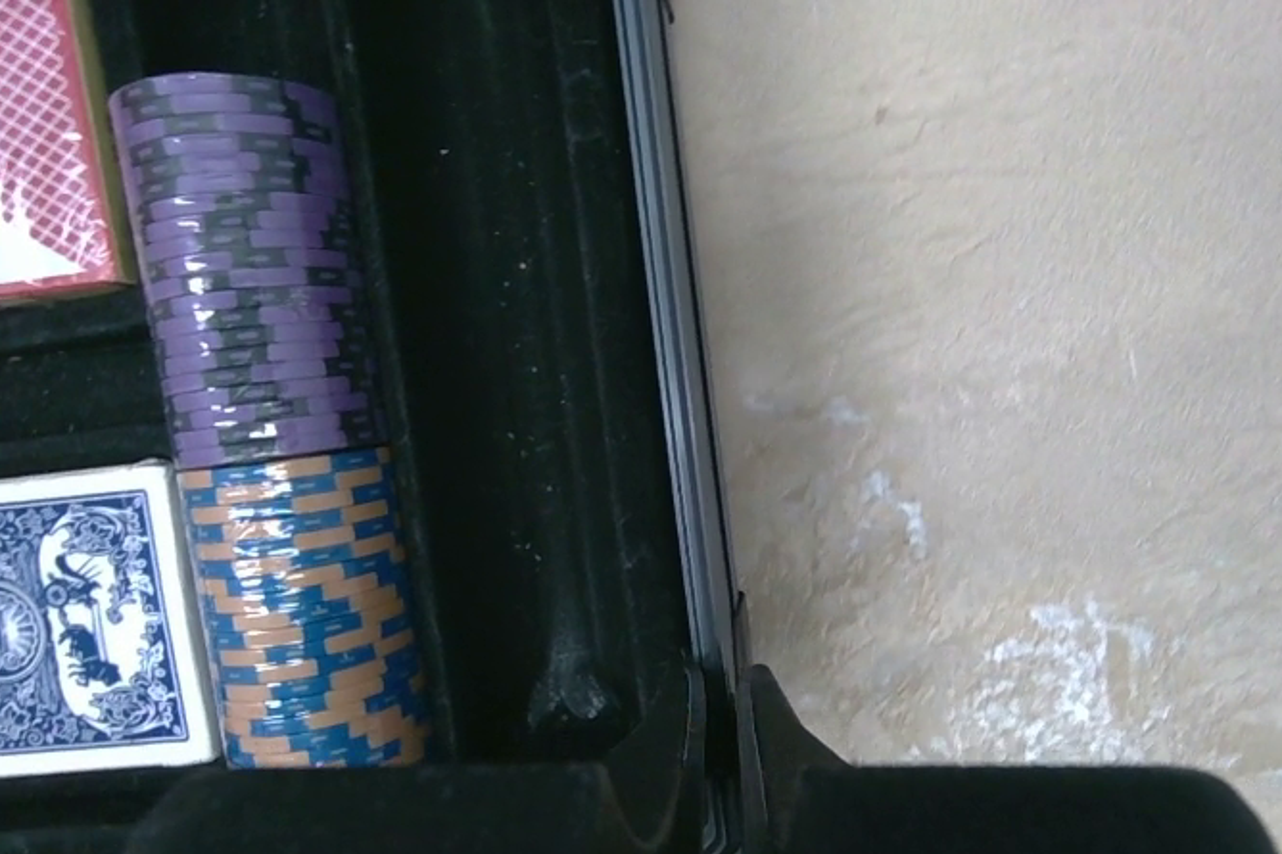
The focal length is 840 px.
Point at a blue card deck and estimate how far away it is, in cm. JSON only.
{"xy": [60, 666], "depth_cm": 17.9}
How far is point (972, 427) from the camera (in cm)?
18.4
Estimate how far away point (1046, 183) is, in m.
0.18
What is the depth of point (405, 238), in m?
0.18
